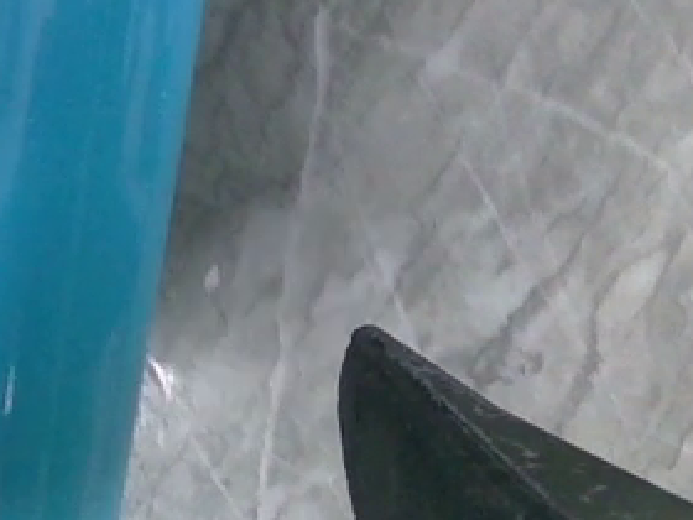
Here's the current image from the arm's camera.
Input: How much deeper does the spot at pixel (305,498) sit in the image than the spot at pixel (90,446), in metres?
Output: 0.05
Input: I'm wondering how far the spot at pixel (305,498) is from the spot at pixel (637,422). Answer in metres.
Output: 0.06
Input: Is the separation between the spot at pixel (201,85) and the camera under 0.3 m?
Output: yep
Input: Would the spot at pixel (610,367) be more than 0.087 m from the camera in this shot?
Output: yep
